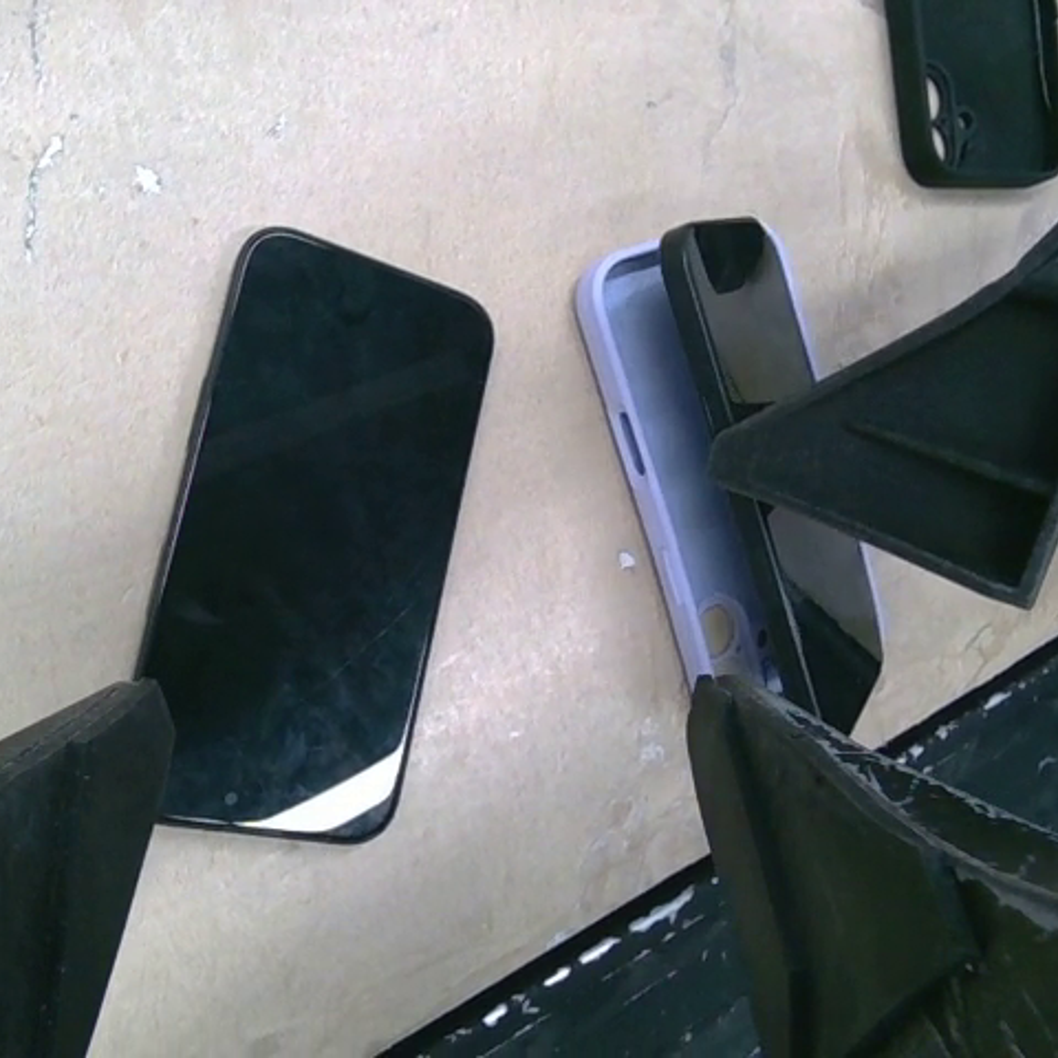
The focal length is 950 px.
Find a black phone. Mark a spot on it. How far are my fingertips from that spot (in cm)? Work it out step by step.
Where the fingertips would meet: pixel (431, 698), depth: about 14.8 cm
Black phone: pixel (300, 571), depth: about 23.3 cm
Forward = object depth - fingertip depth = 23.3 - 14.8 = 8.5 cm
Right of the fingertips: about -3.7 cm
Down from the fingertips: about -1.7 cm
Distance = sqrt(forward^2 + right^2 + down^2) = sqrt(8.5^2 + (-3.7)^2 + (-1.7)^2) = 9.4 cm
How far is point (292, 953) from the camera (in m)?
0.240
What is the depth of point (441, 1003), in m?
0.257
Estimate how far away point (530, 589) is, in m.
0.269
